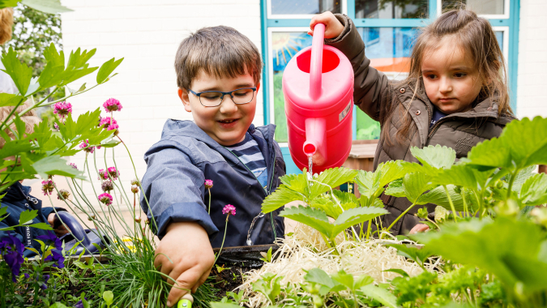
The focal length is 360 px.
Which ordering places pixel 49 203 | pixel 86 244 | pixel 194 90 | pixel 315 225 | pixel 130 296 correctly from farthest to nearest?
pixel 49 203
pixel 86 244
pixel 194 90
pixel 130 296
pixel 315 225

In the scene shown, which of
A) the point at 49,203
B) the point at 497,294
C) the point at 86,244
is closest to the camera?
the point at 497,294

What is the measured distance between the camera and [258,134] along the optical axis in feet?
3.89

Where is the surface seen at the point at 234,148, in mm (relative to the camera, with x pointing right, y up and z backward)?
(-118, 16, -1083)

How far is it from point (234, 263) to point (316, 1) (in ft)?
10.6

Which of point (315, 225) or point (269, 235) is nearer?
point (315, 225)

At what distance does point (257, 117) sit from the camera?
130 inches

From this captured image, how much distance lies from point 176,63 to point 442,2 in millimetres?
3277

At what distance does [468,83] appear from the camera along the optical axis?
106 centimetres

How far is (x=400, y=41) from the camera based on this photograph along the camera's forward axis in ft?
11.4

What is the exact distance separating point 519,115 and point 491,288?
4.10 m

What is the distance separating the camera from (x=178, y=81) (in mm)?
1085

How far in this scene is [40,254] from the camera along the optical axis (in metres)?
0.63

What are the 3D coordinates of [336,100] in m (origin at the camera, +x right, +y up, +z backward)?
(0.15, 0.13, -0.85)

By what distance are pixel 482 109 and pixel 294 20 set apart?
2.57 meters

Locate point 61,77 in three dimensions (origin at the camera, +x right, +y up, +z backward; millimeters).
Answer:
(-214, 78, -362)

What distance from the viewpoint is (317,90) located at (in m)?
0.83

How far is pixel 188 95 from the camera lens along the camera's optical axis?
1.03 meters

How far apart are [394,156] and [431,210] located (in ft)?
0.68

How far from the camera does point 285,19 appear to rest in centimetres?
332

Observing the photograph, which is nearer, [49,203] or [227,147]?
[227,147]

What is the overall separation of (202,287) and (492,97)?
3.28 feet

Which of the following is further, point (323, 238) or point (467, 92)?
point (467, 92)
